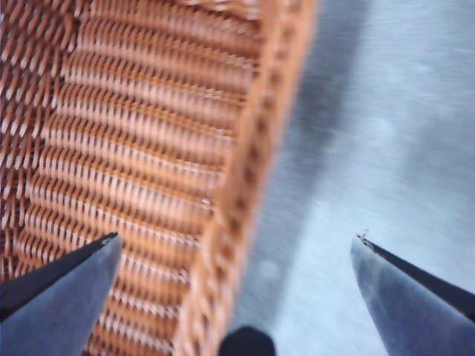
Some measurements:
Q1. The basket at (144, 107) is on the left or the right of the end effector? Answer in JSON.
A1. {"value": "left"}

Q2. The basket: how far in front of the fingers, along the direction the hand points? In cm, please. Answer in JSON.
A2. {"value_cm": 9.6}

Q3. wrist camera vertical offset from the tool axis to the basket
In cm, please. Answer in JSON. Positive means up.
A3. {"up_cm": 3.7}

